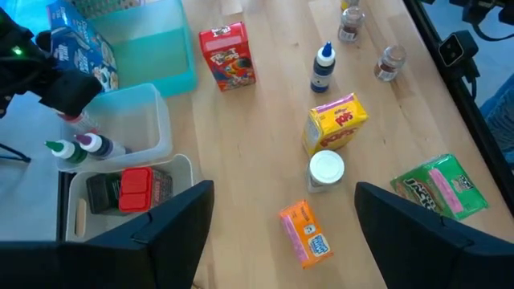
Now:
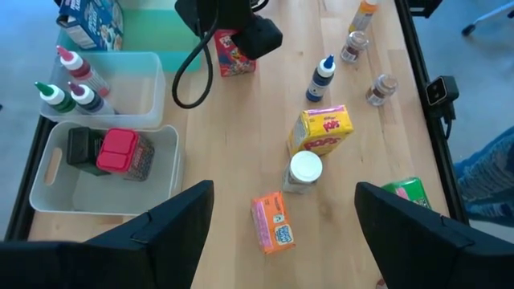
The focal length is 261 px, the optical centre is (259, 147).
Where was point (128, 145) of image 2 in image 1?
[145, 183]
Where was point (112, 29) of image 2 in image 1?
[105, 68]
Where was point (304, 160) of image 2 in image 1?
[324, 161]
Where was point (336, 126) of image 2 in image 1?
[350, 118]
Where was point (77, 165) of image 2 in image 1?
[102, 212]
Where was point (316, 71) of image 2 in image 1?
[316, 62]
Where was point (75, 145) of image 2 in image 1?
[95, 194]
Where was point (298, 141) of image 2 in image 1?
[313, 141]
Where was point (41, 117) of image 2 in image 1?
[59, 172]
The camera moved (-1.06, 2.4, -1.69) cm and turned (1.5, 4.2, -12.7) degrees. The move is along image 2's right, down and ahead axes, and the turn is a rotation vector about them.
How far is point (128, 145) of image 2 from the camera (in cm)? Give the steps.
In image 1: (145, 183)
Lens distortion: small
Corrected for the turn = (145, 183) rotated by (-1.5, -4.2, 12.7) degrees = (115, 162)
Shift in y = 162 - 145 = 17 px
Pixels from centre = 162 - 147 = 15 px
Depth = (focal length × move down - pixels from centre × move ahead) / shift = (261 × 2.4 - 15 × (-1.69)) / 17 = (626.4 - (-25.35)) / 17 = 651.75 / 17 = 38.3 cm
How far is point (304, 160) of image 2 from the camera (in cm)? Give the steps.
In image 1: (324, 161)
Lens distortion: small
Corrected for the turn = (324, 161) rotated by (-1.5, -4.2, 12.7) degrees = (299, 179)
Shift in y = 179 - 160 = 19 px
Pixels from centre = 179 - 147 = 32 px
Depth = (focal length × move down - pixels from centre × move ahead) / shift = (261 × 2.4 - 32 × (-1.69)) / 19 = (626.4 - (-54.08)) / 19 = 680.48 / 19 = 35.8 cm
